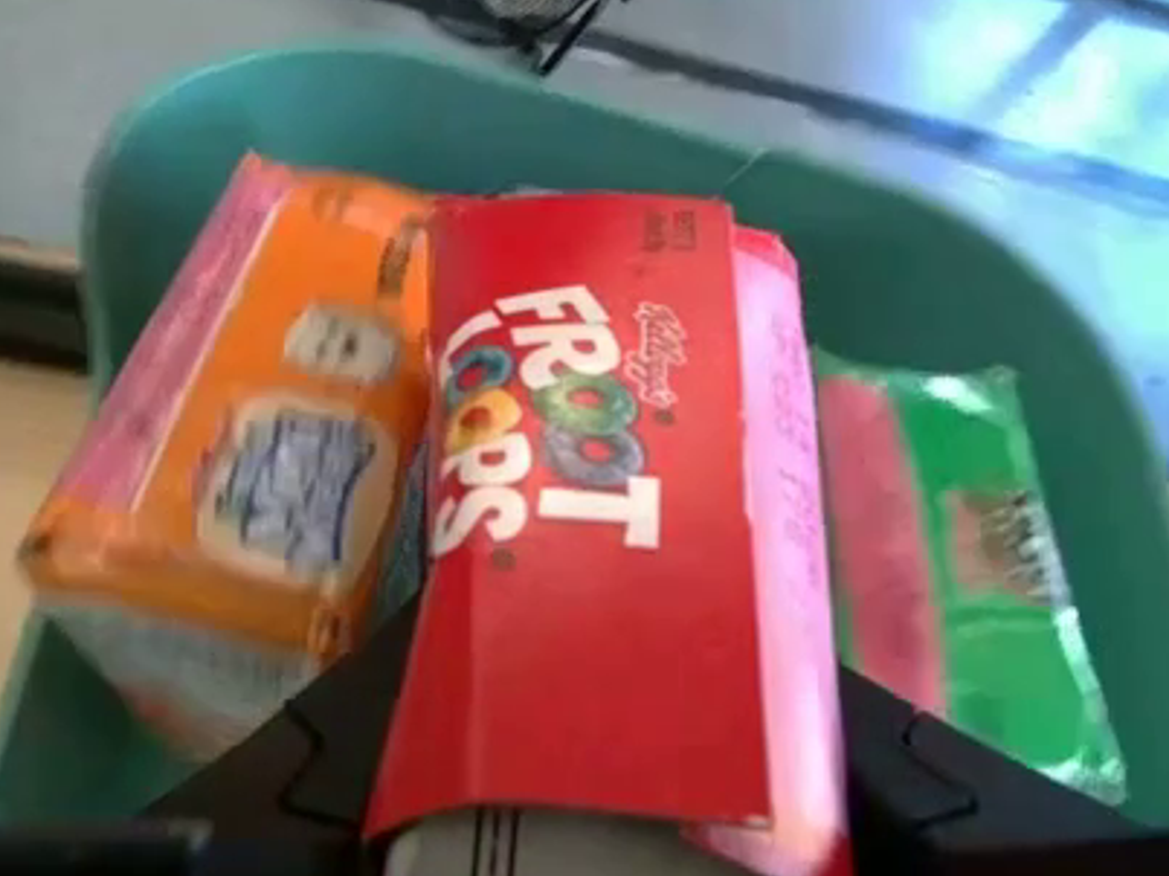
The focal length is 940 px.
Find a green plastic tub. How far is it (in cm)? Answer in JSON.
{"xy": [929, 303], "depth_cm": 18.2}
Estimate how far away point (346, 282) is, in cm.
12.0
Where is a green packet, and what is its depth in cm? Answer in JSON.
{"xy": [952, 607], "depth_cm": 12.7}
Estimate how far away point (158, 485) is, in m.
0.103
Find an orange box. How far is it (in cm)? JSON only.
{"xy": [207, 540], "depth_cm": 10.0}
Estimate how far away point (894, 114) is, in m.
1.793
